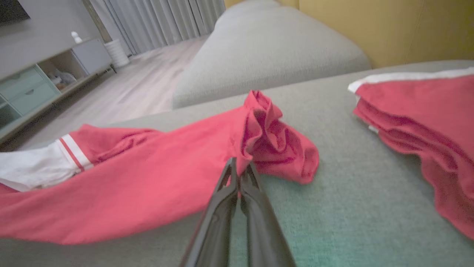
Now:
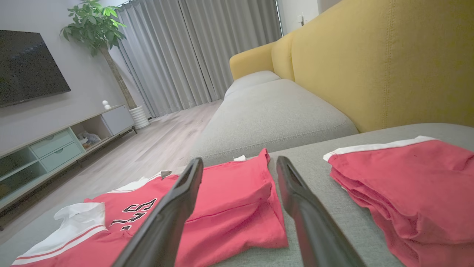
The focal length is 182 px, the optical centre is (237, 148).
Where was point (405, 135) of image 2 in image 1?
[439, 70]
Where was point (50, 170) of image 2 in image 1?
[24, 114]
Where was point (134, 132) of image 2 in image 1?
[114, 72]
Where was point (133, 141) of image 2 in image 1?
[113, 81]
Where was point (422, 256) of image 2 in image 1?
out of view
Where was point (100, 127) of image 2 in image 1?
[73, 64]
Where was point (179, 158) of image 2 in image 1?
[165, 100]
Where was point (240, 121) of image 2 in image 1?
[234, 52]
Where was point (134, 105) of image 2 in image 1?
[110, 38]
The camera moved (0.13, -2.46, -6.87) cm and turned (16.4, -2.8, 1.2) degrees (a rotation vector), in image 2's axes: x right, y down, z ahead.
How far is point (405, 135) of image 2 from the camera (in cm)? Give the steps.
In image 1: (439, 70)
Lens distortion: too large to triangulate
Depth by eye ≈ 34.0 cm
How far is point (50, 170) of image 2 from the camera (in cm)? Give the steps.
In image 1: (24, 114)
Lens distortion: too large to triangulate
Depth by eye ≈ 166.9 cm
